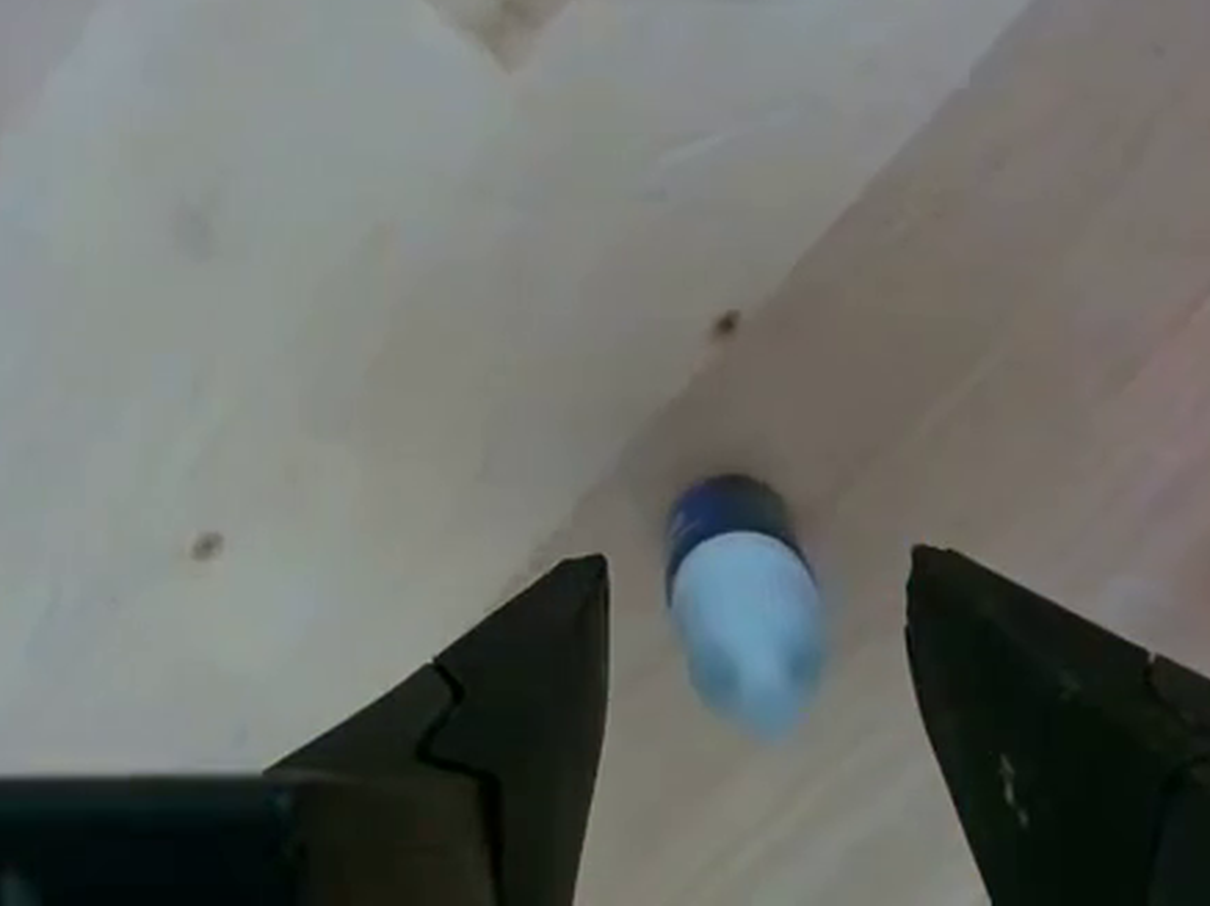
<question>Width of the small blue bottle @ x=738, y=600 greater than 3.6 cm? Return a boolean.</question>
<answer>false</answer>
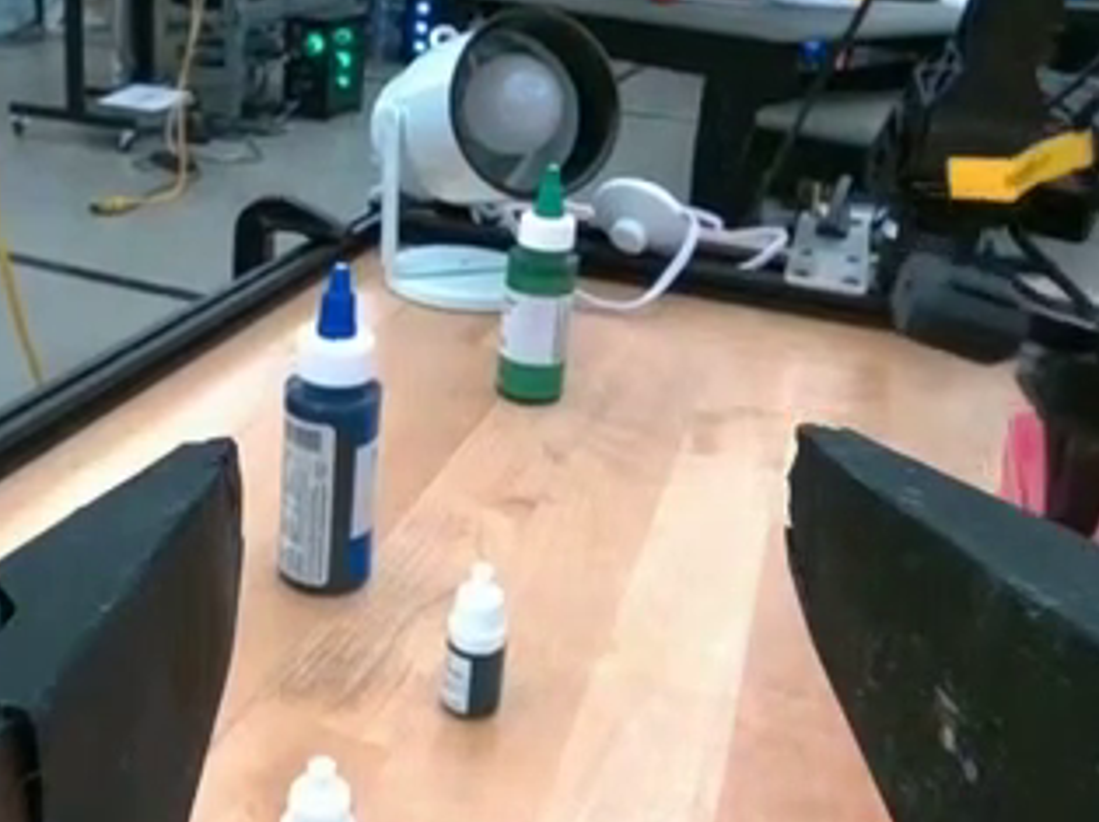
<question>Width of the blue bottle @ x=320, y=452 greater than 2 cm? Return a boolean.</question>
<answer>true</answer>
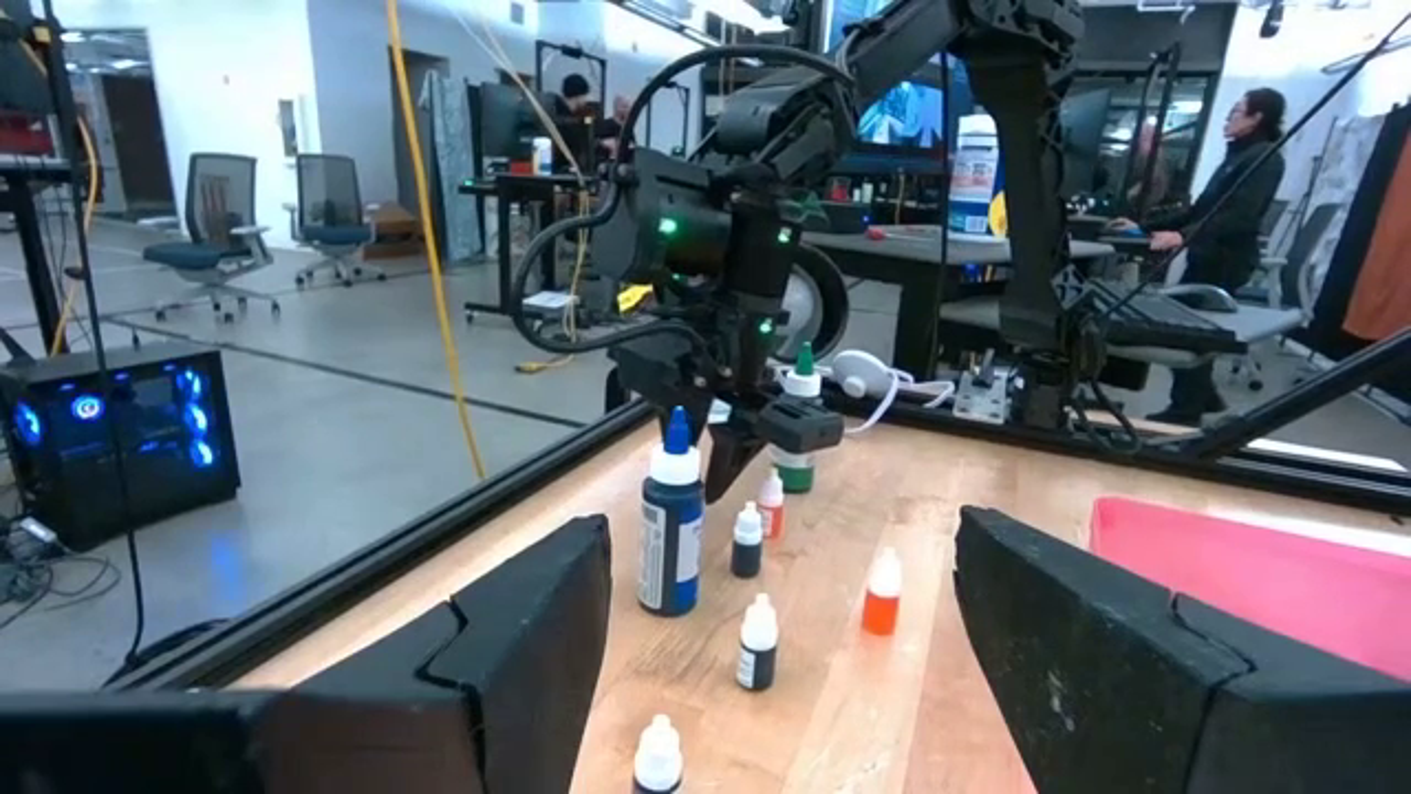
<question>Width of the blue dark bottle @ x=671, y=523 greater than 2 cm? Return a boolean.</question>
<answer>true</answer>
